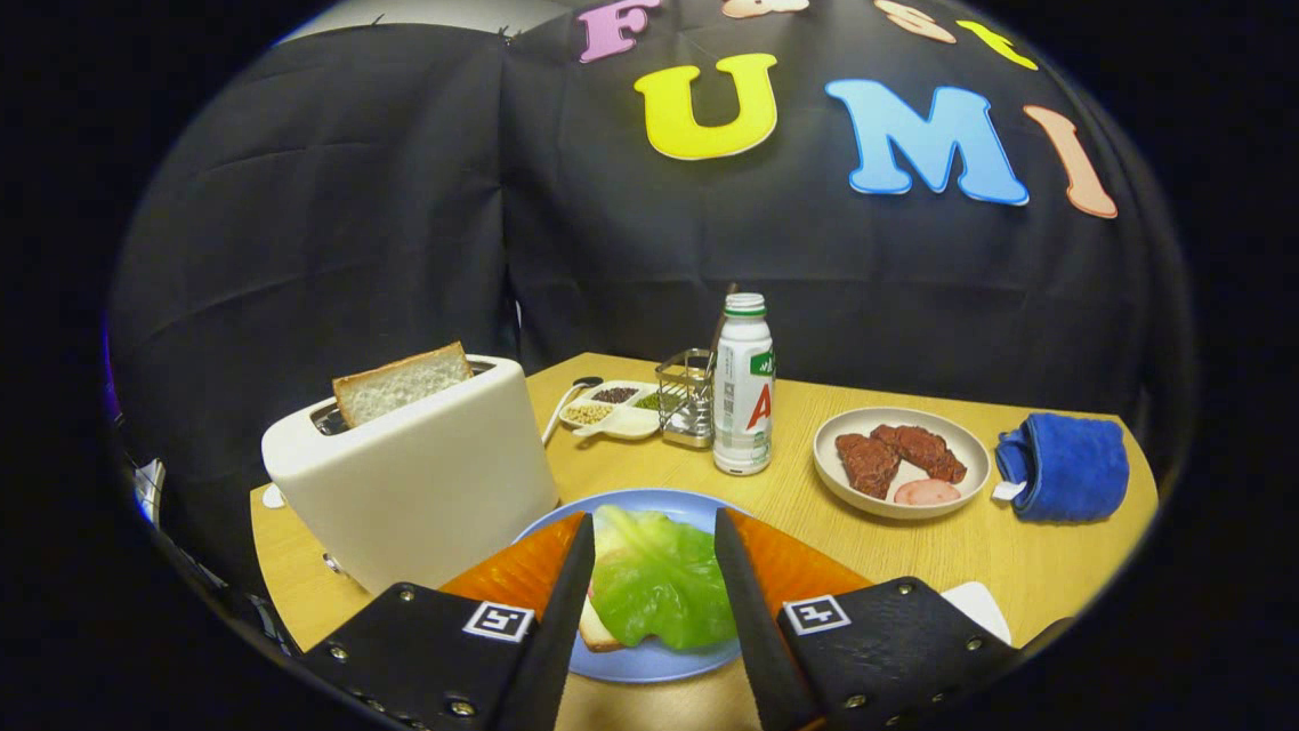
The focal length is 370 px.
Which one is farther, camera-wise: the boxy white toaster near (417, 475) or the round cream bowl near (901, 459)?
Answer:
The round cream bowl
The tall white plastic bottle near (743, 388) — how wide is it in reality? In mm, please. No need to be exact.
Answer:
59 mm
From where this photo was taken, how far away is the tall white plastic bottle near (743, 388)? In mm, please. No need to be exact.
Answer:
347 mm
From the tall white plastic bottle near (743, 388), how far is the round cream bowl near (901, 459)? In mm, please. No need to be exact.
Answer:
204 mm
